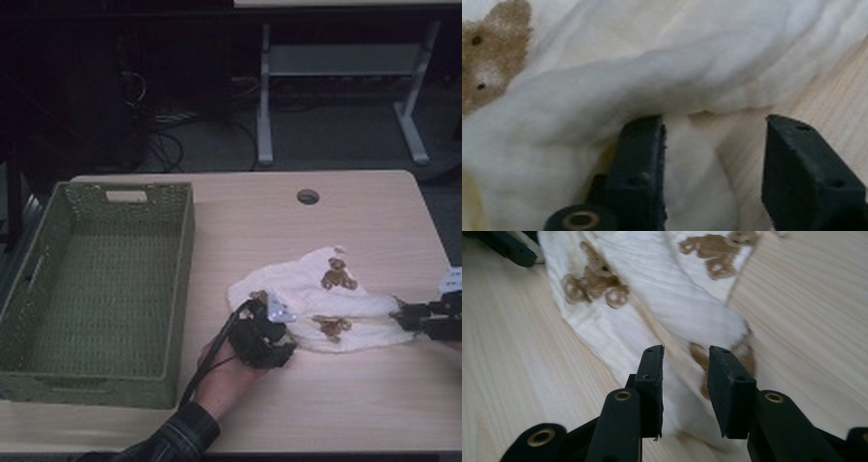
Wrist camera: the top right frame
<question>For this image, determine the depth of the white cloth near (583, 47). (in mm) Format: JSON</question>
<answer>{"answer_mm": 90}</answer>
<question>Checking: how far is the spot at (772, 79) from my camera right now (mm)? Format: JSON</question>
<answer>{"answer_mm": 102}</answer>
<question>Would you say the spot at (700, 49) lies more than 50 mm from where the camera is? Format: JSON</question>
<answer>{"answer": true}</answer>
<question>distance from camera to the spot at (512, 85) (mm)? Format: JSON</question>
<answer>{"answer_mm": 94}</answer>
<question>Give me the depth of the spot at (670, 107). (in mm) Format: JSON</question>
<answer>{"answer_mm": 93}</answer>
<question>Tell me the distance from the viewpoint to the spot at (555, 127). (in mm) Format: JSON</question>
<answer>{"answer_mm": 84}</answer>
